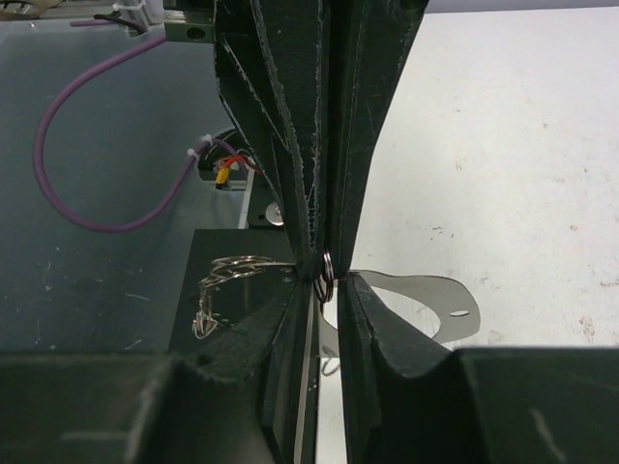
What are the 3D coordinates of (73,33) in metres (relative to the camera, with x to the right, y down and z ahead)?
(-0.358, -0.303, 0.653)

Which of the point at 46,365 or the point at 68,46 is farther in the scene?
the point at 68,46

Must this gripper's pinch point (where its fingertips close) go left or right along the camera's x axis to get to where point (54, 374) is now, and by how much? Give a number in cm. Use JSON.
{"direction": "left", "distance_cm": 2.5}

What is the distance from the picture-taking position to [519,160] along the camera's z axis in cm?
43.9

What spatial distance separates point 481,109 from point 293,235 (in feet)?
1.43

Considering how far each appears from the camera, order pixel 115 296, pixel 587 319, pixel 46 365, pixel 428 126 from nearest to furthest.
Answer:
1. pixel 46 365
2. pixel 587 319
3. pixel 115 296
4. pixel 428 126

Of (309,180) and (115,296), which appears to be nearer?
(309,180)

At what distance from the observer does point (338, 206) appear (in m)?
0.12

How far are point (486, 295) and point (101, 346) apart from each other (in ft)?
1.14

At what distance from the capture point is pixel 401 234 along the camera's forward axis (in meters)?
0.41

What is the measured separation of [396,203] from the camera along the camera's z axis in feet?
1.40

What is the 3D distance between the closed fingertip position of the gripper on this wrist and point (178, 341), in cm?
26.6

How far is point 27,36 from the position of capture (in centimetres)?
66.2

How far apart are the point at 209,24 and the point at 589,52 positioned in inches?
22.48

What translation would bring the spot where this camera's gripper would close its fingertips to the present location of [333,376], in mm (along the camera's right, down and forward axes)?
(14, 101, 196)

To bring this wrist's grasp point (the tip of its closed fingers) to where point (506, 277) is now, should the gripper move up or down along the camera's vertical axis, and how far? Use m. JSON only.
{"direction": "down", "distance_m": 0.024}

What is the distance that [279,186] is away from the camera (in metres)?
0.13

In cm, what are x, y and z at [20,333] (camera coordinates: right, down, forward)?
(-26.6, 9.4, 39.8)

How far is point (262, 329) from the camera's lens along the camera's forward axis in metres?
0.09

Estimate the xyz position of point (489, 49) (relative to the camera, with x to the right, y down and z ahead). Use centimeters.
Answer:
(23.9, -24.2, 54.0)

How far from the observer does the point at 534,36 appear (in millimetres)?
547

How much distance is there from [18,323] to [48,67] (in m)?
0.40

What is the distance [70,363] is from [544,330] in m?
0.39

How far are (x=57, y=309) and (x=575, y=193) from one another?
1.709ft

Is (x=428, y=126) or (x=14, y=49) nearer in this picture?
(x=428, y=126)

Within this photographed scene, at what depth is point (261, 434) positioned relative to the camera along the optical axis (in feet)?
0.21

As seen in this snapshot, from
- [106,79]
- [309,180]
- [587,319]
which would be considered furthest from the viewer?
[106,79]
